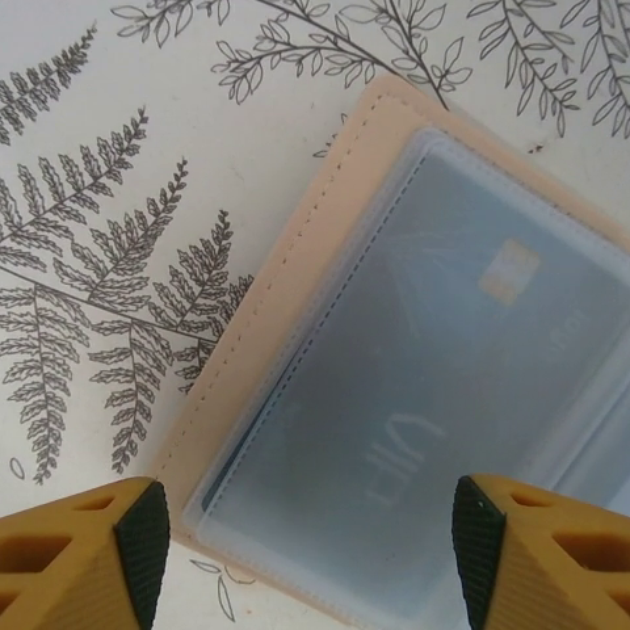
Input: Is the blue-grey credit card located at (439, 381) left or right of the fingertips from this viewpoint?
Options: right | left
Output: right
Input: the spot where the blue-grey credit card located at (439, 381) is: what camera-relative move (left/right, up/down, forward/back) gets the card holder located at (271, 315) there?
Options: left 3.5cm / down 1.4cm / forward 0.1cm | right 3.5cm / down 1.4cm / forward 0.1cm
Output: right 3.5cm / down 1.4cm / forward 0.1cm
